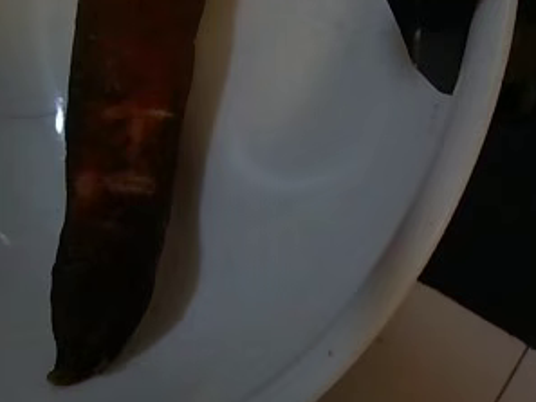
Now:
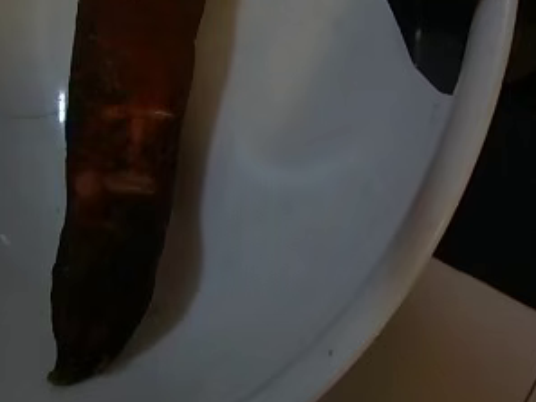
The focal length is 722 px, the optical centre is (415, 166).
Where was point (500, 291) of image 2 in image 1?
[465, 306]
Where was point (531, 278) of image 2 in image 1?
[497, 295]
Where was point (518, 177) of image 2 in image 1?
[488, 192]
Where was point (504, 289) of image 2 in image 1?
[469, 304]
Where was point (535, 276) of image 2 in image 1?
[500, 293]
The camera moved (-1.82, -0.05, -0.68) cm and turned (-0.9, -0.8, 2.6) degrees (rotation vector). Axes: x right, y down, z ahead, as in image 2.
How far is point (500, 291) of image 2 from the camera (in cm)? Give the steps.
Same point in image 1: (465, 306)
Lens distortion: small
Corrected for the turn = (465, 306) rotated by (0.9, 0.8, -2.6) degrees = (481, 292)
Disparity in x = 481 − 500 = -19 px
Pixels from centre = 481 − 415 = 66 px
Depth = (focal length × move right − pixels from centre × move ahead) ÷ disparity = (722 × (-1.82) − 66 × (-0.68)) ÷ (-19) = (-1314.04 − (-44.88)) ÷ (-19) = -1269.16 ÷ (-19) = 66.8 cm
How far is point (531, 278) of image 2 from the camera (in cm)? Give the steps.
Same point in image 1: (497, 295)
Lens distortion: small
Corrected for the turn = (497, 295) rotated by (0.9, 0.8, -2.6) degrees = (513, 279)
Disparity in x = 513 − 531 = -18 px
Pixels from centre = 513 − 415 = 98 px
Depth = (focal length × move right − pixels from centre × move ahead) ÷ disparity = (722 × (-1.82) − 98 × (-0.68)) ÷ (-18) = (-1314.04 − (-66.64)) ÷ (-18) = -1247.4 ÷ (-18) = 69.3 cm
